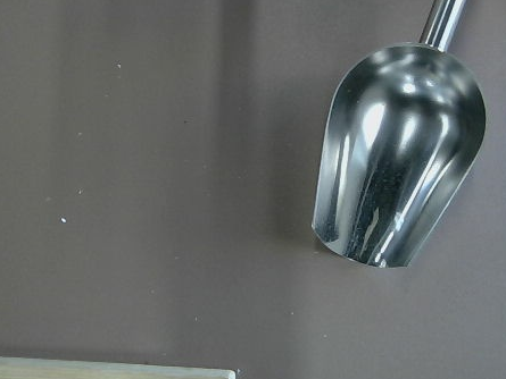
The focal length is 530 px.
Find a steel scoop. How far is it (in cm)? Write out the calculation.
Location: (398, 159)
Endpoints: (373, 53), (485, 109)
Size in the image = √((485 − 373)² + (109 − 53)²) = 125 px
Physical size ≈ 7.7 cm
Distance from the camera = focal length × physical size / size in the image = 530 × 7.7 / 125 = 32.6 cm
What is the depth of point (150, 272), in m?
0.372
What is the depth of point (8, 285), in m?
0.379
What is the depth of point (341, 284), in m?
0.362
